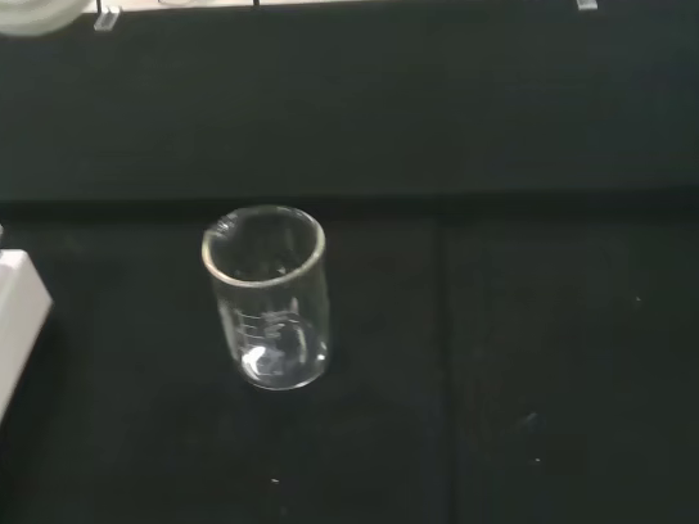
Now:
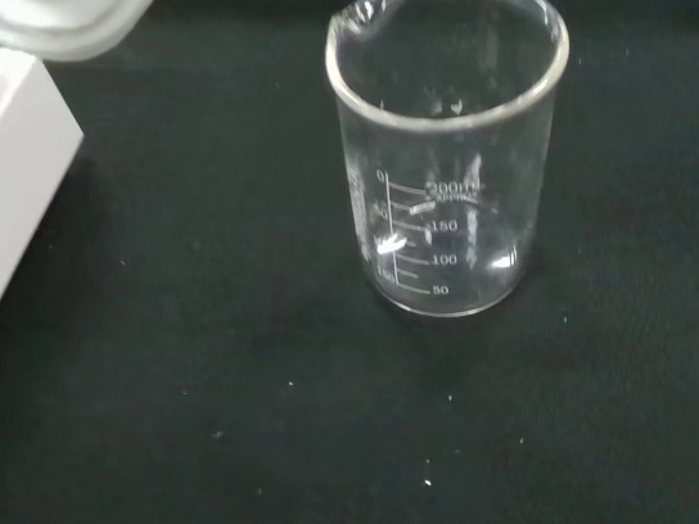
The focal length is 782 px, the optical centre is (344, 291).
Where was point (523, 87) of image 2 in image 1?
[306, 258]
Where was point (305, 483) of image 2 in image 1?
[206, 489]
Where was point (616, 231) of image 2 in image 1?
[381, 334]
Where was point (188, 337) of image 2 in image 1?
[128, 415]
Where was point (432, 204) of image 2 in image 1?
[270, 325]
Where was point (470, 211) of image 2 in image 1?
[287, 325]
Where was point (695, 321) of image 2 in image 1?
[423, 379]
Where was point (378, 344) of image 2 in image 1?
[246, 409]
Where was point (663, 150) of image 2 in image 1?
[408, 286]
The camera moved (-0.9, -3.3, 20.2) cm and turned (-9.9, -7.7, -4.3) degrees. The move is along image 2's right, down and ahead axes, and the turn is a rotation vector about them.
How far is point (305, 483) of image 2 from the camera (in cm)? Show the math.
In image 1: (206, 489)
Lens distortion: small
With the camera's turn undone = (206, 489) rotated by (9.9, 7.7, 4.3) degrees = (306, 341)
Parallax in y = 341 - 483 = -142 px
Pixels from centre = 341 - 291 = 50 px
Depth = (focal length × move down - pixels from centre × move ahead) / parallax = (782 × (-3.3) - 50 × 20.2) / (-142) = (-2580.6 - 1010) / (-142) = -3590.6 / (-142) = 25.3 cm
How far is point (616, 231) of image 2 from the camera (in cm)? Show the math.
In image 1: (381, 334)
Lens distortion: small
With the camera's turn undone = (381, 334) rotated by (9.9, 7.7, 4.3) degrees = (490, 205)
Parallax in x = 490 - 616 = -126 px
Pixels from centre = 490 - 344 = 146 px
Depth = (focal length × move right - pixels from centre × move ahead) / parallax = (782 × (-0.9) - 146 × 20.2) / (-126) = (-703.8 - 2949.2) / (-126) = -3653 / (-126) = 29.0 cm
